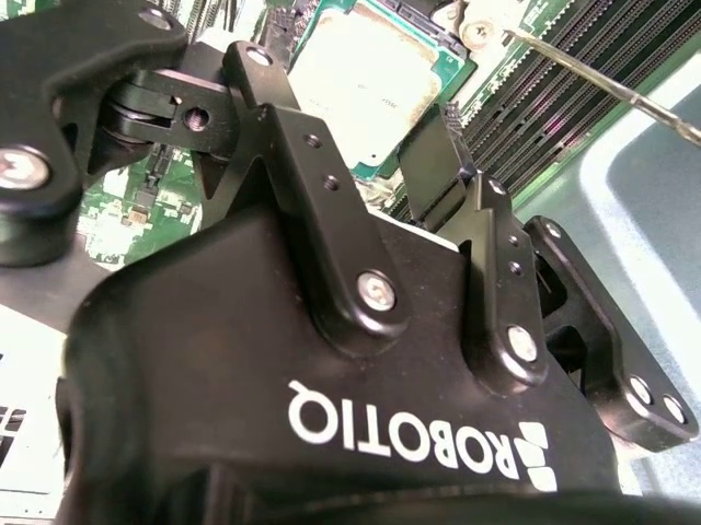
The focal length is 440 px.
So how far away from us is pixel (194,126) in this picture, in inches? In camera coordinates, pixel (194,126) has a depth of 4.5 inches.
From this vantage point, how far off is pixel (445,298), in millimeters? From the lens, pixel (445,298) is about 89 millimeters away.
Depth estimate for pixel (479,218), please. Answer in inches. The z-distance from the camera to pixel (479,218) is 4.4 inches.
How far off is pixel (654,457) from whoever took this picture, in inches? Pixel (654,457) appears at a camera distance of 4.5 inches.
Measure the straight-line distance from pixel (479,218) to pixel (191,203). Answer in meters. Going straight from pixel (479,218) to pixel (191,203) covers 0.120 meters.
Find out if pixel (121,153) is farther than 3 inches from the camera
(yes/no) Yes.
